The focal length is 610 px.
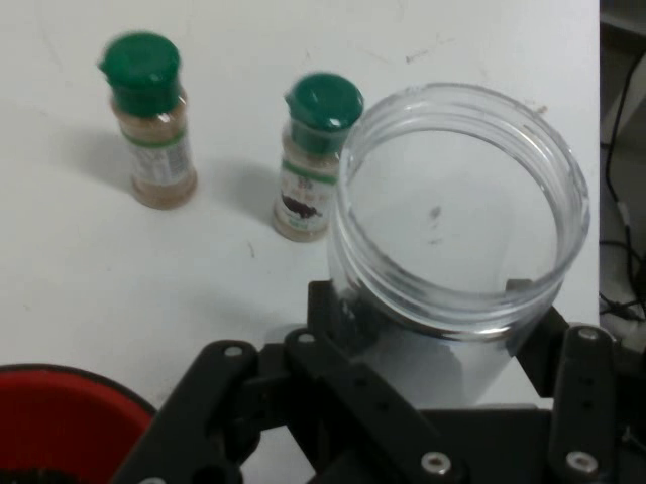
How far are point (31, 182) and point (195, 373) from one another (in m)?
0.29

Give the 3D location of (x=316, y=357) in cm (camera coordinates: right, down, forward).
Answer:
(-0.2, 2.6, 13.6)

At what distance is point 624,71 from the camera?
4.281ft

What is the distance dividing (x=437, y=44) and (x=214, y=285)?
26.4cm

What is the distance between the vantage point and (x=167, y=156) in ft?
1.09

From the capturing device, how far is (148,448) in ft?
0.34

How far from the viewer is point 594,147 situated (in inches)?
17.15

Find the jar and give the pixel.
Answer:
(459,227)

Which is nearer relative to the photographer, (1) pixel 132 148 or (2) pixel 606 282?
(1) pixel 132 148

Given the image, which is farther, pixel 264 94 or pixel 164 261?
pixel 264 94

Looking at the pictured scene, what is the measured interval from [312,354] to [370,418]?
3.4 centimetres

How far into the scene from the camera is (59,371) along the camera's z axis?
0.25 m

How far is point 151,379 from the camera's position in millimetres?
316

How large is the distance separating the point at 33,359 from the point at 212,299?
0.09 meters

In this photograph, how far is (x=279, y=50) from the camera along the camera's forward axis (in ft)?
1.48

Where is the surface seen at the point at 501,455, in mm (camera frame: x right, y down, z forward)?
(30, 36, 105)

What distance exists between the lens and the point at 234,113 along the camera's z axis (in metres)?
0.41

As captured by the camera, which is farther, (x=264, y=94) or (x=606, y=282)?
(x=606, y=282)
